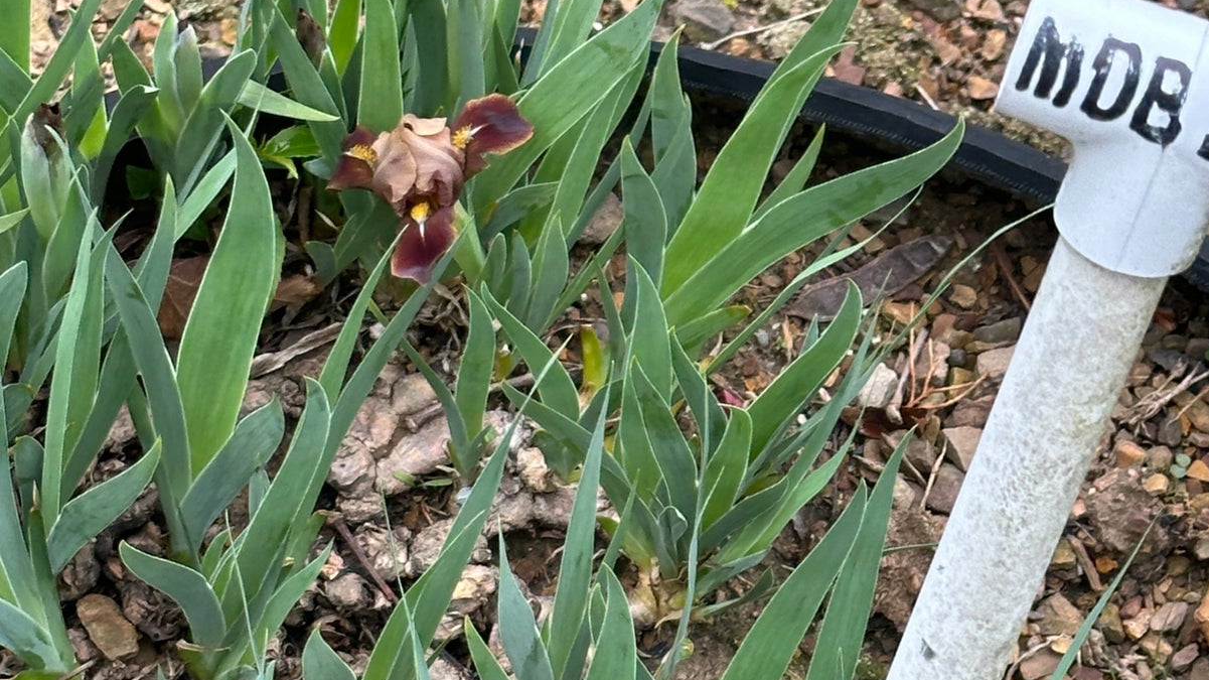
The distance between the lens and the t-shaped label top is 0.467m.
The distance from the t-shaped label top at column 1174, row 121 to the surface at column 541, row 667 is 0.246m.
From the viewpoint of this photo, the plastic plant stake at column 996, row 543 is 0.507m away.
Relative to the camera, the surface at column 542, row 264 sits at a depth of 0.749m.
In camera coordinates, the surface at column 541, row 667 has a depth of 0.662m.
